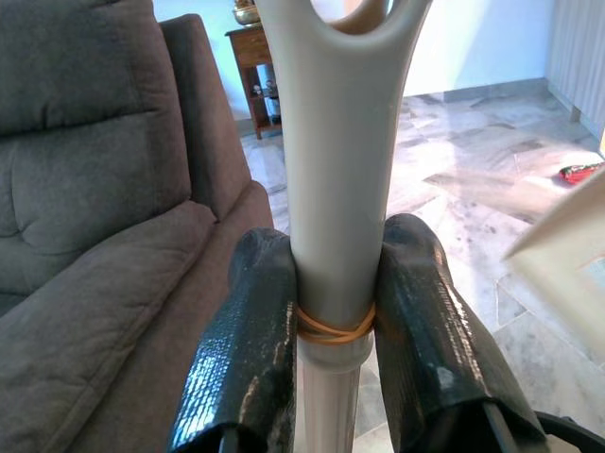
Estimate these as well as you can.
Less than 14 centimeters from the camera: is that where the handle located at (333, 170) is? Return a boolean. True
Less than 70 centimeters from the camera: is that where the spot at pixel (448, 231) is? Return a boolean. False
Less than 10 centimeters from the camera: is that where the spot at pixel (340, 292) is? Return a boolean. True
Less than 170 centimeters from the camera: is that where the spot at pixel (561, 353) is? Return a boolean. True
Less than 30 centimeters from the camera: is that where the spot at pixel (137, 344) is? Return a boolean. False
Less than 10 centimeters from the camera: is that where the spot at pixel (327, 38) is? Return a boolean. True
